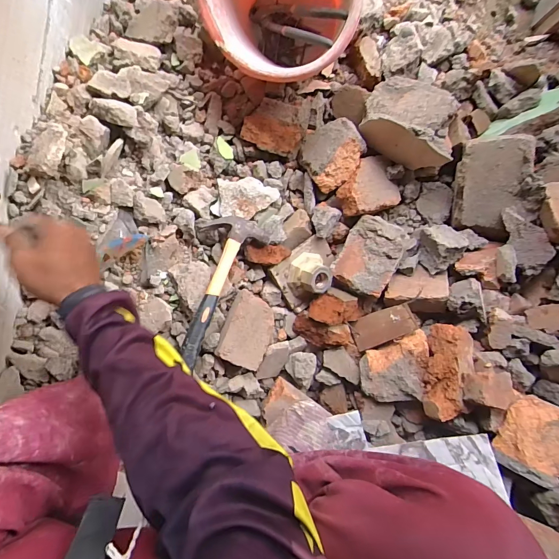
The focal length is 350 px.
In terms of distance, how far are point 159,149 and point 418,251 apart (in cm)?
52.5

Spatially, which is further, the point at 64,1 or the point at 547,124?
the point at 547,124

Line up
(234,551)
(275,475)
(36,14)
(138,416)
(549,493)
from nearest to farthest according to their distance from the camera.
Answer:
1. (234,551)
2. (275,475)
3. (138,416)
4. (36,14)
5. (549,493)

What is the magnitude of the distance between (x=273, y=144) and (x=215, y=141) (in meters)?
0.108

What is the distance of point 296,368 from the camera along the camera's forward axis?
26.47 inches

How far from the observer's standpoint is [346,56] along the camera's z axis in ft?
2.336

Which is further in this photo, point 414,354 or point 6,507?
point 414,354

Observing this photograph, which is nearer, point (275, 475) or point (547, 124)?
point (275, 475)

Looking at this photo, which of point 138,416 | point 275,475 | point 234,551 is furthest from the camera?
point 138,416

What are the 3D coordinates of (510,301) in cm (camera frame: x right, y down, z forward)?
(45.1, 4.4, 68.6)

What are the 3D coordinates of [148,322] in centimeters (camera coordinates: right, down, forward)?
(-21.1, 6.9, 56.5)

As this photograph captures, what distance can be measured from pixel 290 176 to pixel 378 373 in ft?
1.357

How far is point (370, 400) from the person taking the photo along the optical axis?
681 mm

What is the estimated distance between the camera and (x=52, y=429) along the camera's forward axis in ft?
1.232

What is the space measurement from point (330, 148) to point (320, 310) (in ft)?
0.998

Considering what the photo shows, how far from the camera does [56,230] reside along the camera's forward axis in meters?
0.357

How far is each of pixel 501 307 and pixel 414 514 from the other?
581mm

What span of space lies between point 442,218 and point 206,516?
0.668 metres

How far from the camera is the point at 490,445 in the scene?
613 mm

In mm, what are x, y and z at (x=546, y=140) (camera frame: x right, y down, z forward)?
(478, -248, 628)

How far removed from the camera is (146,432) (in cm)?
30.3

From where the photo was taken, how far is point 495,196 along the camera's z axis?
25.58 inches

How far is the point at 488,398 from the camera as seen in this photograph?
1.962 ft
